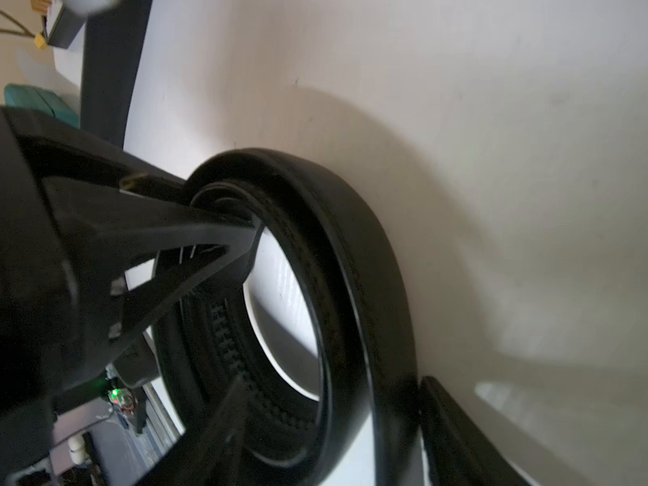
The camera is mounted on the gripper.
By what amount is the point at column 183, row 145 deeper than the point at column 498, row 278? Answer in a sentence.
Along the viewing axis, the point at column 183, row 145 lies beyond the point at column 498, row 278 by 9.9 cm.
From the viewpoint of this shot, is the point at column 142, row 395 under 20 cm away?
no
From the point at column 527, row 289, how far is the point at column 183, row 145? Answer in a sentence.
The segment joining the point at column 527, row 289 and the point at column 183, row 145 has a length of 19.7 cm.
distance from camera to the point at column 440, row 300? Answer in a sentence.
The z-distance from the camera to the point at column 440, row 300 is 9.4 cm.
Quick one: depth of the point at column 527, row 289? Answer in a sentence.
The point at column 527, row 289 is at a depth of 7.8 cm.
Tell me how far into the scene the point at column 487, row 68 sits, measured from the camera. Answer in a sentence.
The camera depth at the point at column 487, row 68 is 7.3 cm.
